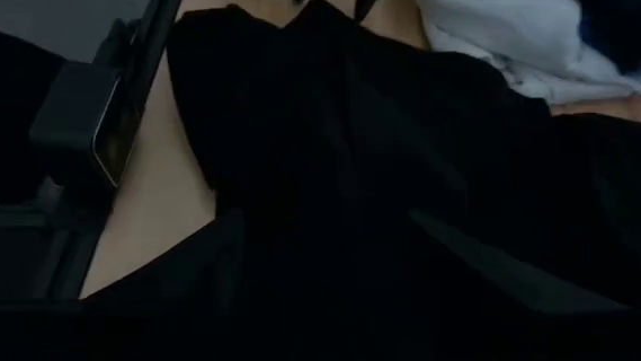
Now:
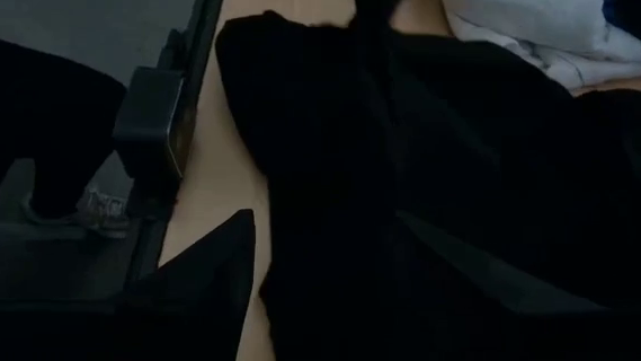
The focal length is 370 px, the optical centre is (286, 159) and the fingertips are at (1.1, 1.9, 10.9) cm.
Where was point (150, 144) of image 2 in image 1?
[73, 151]
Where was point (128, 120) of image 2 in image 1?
[49, 122]
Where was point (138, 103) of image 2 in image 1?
[62, 104]
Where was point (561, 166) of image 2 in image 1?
[526, 190]
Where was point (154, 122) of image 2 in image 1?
[79, 126]
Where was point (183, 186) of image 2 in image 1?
[119, 196]
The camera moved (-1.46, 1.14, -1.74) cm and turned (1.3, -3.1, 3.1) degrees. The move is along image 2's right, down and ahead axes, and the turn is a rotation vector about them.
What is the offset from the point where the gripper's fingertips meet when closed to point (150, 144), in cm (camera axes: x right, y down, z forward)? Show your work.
In image 1: (73, 151)
Lens distortion: small
Without the rotation = (73, 151) rotated by (-1.3, 3.1, -3.1) degrees = (99, 170)
Shift in x = 99 - 150 = -51 px
Pixels from centre = 99 - 286 = -187 px
Depth = (focal length * move right - pixels from centre * move ahead) / shift = (370 * (-1.46) - (-187) * (-1.74)) / (-51) = (-540.2 - 325.38) / (-51) = -865.58 / (-51) = 17.0 cm
Right of the camera = (x - centre x) * depth / focal length = (150 - 286) * 17.0 / 370 = -6.2 cm
Down from the camera = (y - centre y) * depth / focal length = (144 - 159) * 17.0 / 370 = -0.7 cm
From the fingertips = (right, down, depth) - fingertips = (-6.2, -0.7, 17.0) - (1.1, 1.9, 10.9) = (-7.3, -2.6, 6.1) cm
Is that point where the fingertips would close? no
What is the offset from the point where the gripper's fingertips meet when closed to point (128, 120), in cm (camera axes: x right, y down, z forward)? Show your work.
In image 1: (49, 122)
Lens distortion: small
Without the rotation = (49, 122) rotated by (-1.3, 3.1, -3.1) degrees = (75, 143)
Shift in x = 75 - 128 = -53 px
Pixels from centre = 75 - 286 = -211 px
Depth = (focal length * move right - pixels from centre * move ahead) / shift = (370 * (-1.46) - (-211) * (-1.74)) / (-53) = (-540.2 - 367.14) / (-53) = -907.34 / (-53) = 17.1 cm
Right of the camera = (x - centre x) * depth / focal length = (128 - 286) * 17.1 / 370 = -7.3 cm
Down from the camera = (y - centre y) * depth / focal length = (120 - 159) * 17.1 / 370 = -1.8 cm
From the fingertips = (right, down, depth) - fingertips = (-7.3, -1.8, 17.1) - (1.1, 1.9, 10.9) = (-8.4, -3.7, 6.2) cm
Is that point where the fingertips would close? no
